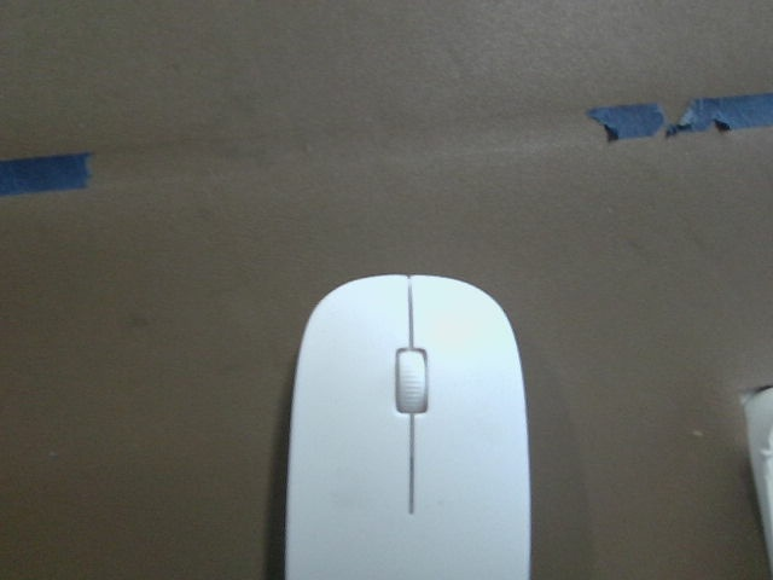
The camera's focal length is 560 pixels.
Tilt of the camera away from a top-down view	5°
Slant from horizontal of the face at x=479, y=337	21°
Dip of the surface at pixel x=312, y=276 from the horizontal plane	0°
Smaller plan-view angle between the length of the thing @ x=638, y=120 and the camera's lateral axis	1°
